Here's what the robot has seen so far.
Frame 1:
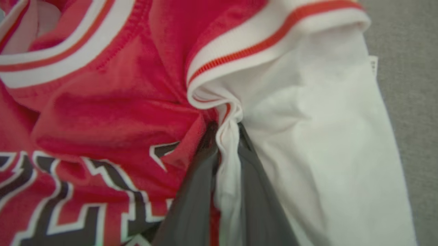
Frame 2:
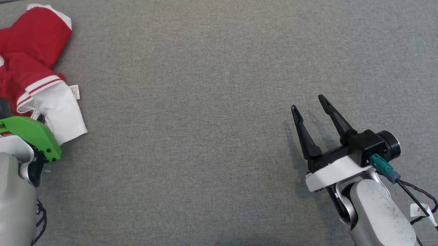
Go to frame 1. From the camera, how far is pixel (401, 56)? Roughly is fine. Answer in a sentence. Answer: From where the picture was taken, pixel (401, 56) is about 102 mm away.
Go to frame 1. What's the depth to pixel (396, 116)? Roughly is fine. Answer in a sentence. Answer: From where the picture was taken, pixel (396, 116) is about 92 mm away.
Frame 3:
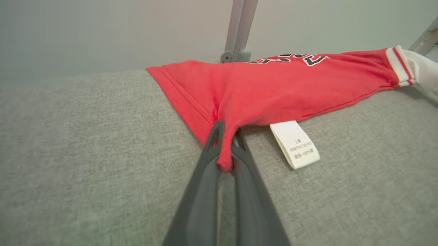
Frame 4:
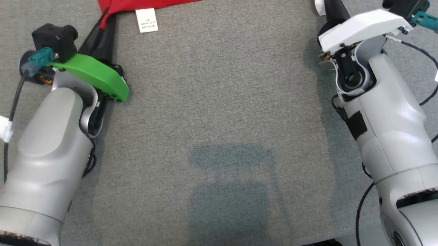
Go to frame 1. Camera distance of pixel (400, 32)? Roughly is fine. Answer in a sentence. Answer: Relative to the camera, pixel (400, 32) sits at a depth of 107 mm.
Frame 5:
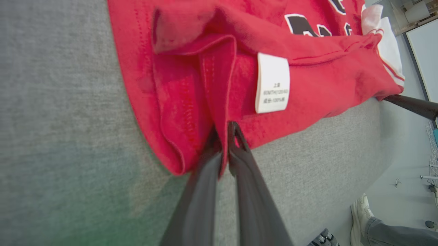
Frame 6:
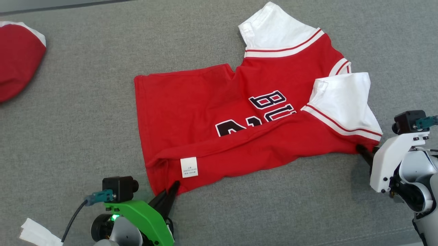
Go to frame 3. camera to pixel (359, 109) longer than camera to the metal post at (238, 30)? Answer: no
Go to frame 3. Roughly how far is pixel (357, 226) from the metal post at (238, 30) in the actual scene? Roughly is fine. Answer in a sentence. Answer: Pixel (357, 226) and the metal post at (238, 30) sit about 483 mm from each other.
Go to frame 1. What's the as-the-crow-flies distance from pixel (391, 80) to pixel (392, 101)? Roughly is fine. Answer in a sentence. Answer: Going straight from pixel (391, 80) to pixel (392, 101) covers 14 mm.
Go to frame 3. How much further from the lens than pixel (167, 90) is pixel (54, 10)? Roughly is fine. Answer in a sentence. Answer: With pixel (167, 90) set to zero depth, pixel (54, 10) sits at 154 mm.
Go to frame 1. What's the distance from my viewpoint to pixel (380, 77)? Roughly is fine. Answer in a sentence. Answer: Relative to the camera, pixel (380, 77) sits at a depth of 99 mm.
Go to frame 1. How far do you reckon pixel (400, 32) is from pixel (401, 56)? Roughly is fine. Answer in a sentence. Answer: A straight line from pixel (400, 32) to pixel (401, 56) would be 21 mm long.
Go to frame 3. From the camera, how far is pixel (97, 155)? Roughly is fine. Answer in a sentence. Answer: In camera coordinates, pixel (97, 155) has a depth of 96 mm.
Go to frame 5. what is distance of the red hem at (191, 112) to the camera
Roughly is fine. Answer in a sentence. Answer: The red hem at (191, 112) lies at roughly 89 mm from the camera.
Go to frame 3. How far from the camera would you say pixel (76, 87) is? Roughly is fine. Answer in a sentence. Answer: Looking through the camera, pixel (76, 87) is about 140 mm away.
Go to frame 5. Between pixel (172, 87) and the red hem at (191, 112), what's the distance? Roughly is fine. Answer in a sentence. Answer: A string stretched from pixel (172, 87) to the red hem at (191, 112) would measure 16 mm.
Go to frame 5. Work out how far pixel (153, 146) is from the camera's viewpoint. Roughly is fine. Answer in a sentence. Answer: The range from the camera to pixel (153, 146) is 80 mm.
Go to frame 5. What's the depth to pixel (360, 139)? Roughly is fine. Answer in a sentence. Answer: Pixel (360, 139) has a depth from the camera of 207 mm.
